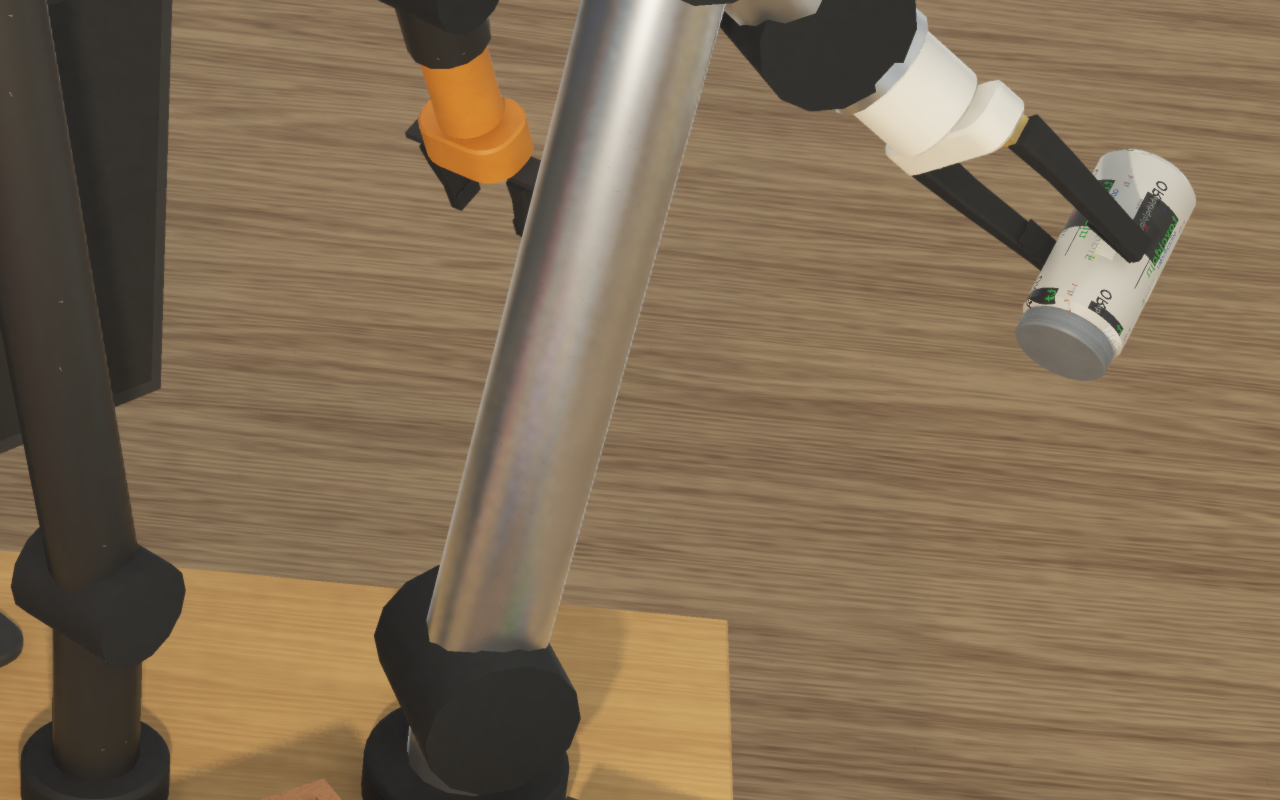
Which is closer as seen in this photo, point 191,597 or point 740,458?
point 191,597

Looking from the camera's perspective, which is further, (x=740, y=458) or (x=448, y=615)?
(x=740, y=458)

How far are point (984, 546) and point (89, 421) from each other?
2001mm

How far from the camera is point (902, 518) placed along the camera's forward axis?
356.2 centimetres

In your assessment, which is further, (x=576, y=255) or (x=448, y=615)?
(x=448, y=615)

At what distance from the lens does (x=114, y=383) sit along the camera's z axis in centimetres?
205.9

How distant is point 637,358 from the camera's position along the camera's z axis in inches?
149.54

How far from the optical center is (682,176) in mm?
4224

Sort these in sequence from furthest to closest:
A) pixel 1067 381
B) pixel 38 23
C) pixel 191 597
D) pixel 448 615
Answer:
pixel 1067 381 > pixel 191 597 > pixel 448 615 > pixel 38 23

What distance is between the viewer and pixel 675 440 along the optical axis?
364.8cm

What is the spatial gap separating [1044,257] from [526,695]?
0.441 m

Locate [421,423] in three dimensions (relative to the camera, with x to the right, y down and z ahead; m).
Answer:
(-0.271, 0.029, 3.614)

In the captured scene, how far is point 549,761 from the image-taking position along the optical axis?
186.6cm

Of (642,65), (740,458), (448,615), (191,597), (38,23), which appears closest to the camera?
(38,23)

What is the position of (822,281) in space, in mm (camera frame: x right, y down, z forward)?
(252, -164, 4019)

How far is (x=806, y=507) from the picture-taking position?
3558mm

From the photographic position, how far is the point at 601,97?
1634mm

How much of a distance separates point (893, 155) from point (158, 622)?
54.6 cm

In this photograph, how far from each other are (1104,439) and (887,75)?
6.773 feet

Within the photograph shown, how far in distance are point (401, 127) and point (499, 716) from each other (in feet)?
8.230

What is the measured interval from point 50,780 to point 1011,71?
3.052 meters

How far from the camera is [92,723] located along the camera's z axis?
1825 mm

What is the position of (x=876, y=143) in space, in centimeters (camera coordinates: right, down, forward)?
(35.6, -38.6, 438.1)
